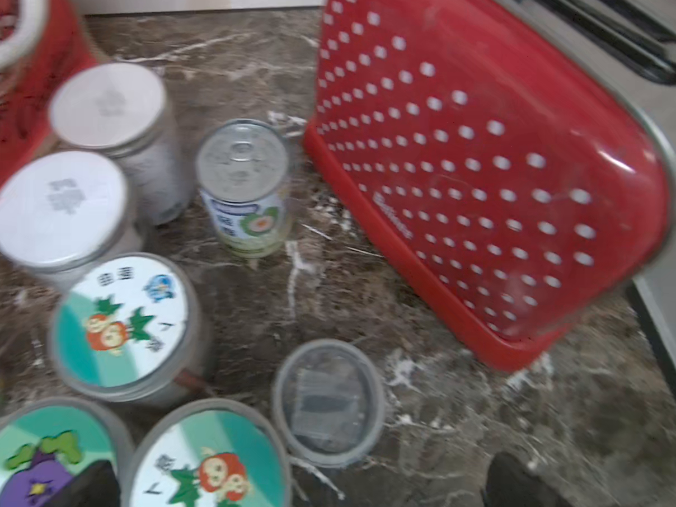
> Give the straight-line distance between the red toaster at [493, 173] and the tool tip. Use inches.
6.9
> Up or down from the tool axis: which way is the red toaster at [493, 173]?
up
